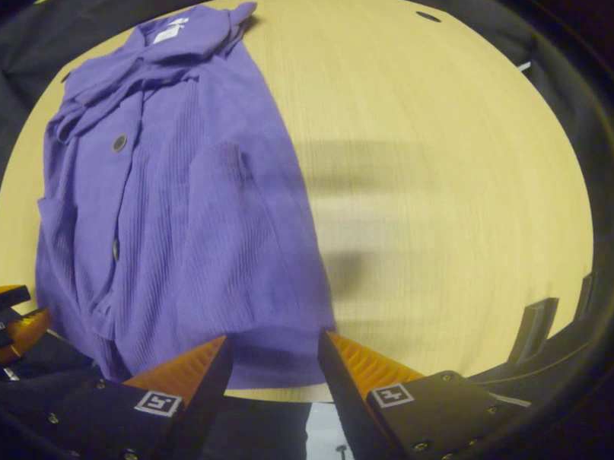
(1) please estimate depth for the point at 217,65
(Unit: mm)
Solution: 183
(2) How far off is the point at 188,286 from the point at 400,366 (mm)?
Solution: 137
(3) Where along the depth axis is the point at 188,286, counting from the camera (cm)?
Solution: 14.0
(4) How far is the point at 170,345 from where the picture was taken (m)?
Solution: 0.141
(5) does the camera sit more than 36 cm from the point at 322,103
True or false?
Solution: False.
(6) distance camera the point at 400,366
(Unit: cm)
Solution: 9.8
